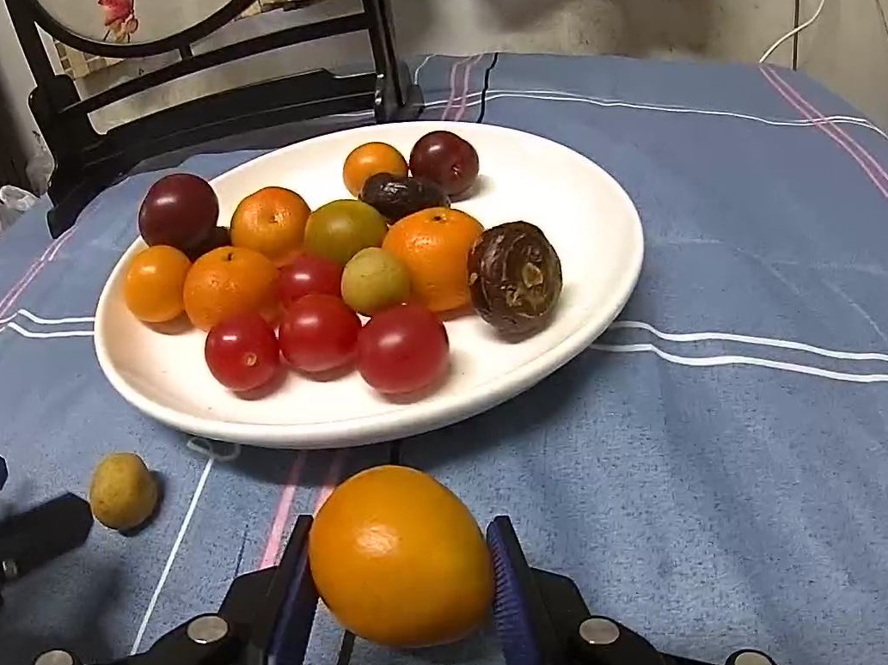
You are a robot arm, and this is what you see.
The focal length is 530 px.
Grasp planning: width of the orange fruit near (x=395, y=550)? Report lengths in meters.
0.035 m

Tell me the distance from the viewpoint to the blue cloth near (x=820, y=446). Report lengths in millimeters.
144 mm

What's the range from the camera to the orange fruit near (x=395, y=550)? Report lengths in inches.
3.8 in

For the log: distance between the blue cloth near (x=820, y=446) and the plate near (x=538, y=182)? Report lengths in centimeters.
19.4 cm

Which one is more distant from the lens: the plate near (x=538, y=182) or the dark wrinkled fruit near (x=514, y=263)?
The plate

